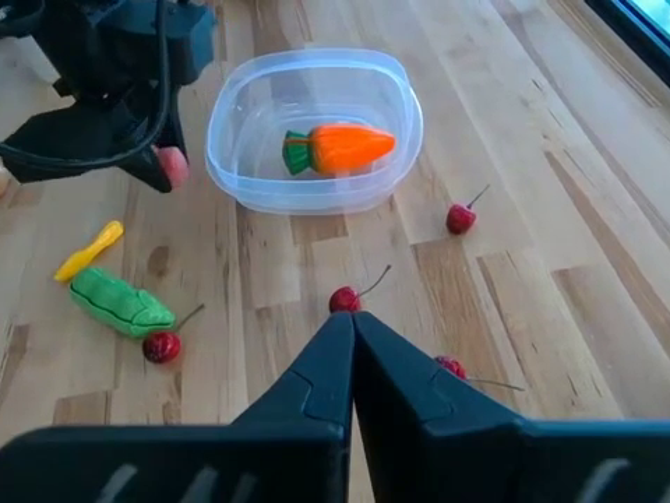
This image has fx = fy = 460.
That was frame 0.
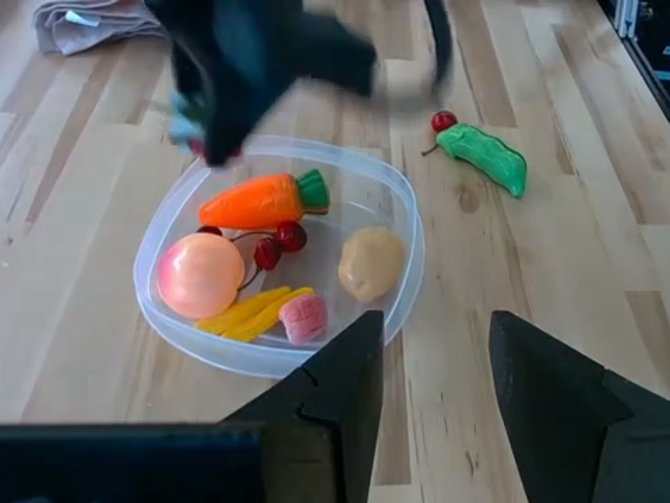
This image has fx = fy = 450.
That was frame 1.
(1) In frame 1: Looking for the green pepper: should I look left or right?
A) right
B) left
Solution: A)
